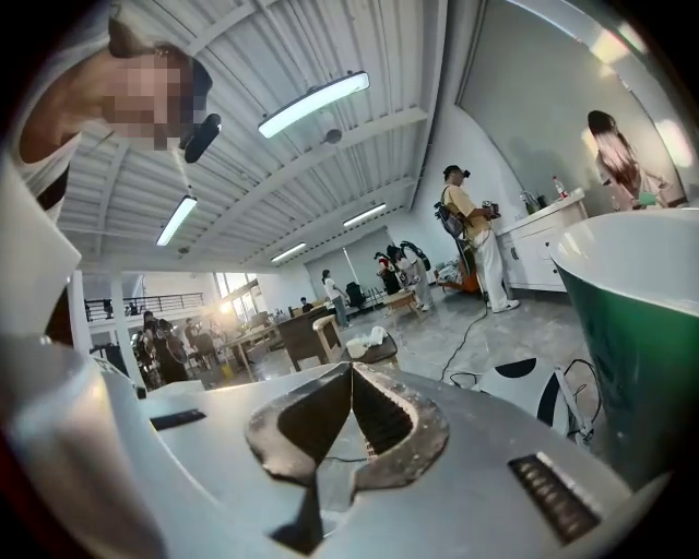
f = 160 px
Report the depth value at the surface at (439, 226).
Roughly 379.5 cm.

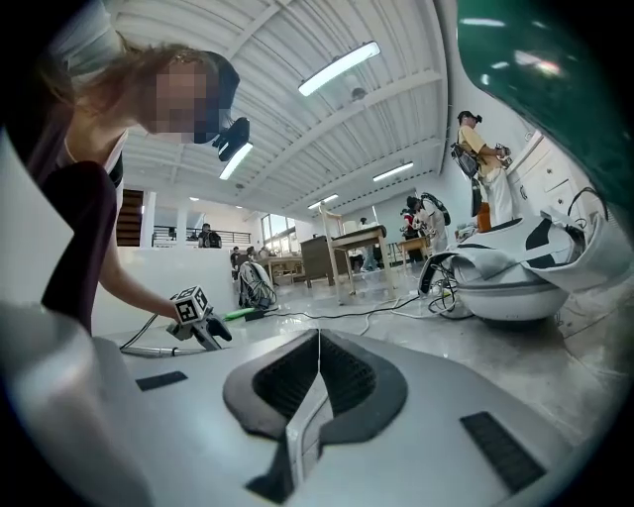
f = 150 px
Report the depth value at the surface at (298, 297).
Roughly 152.7 cm.

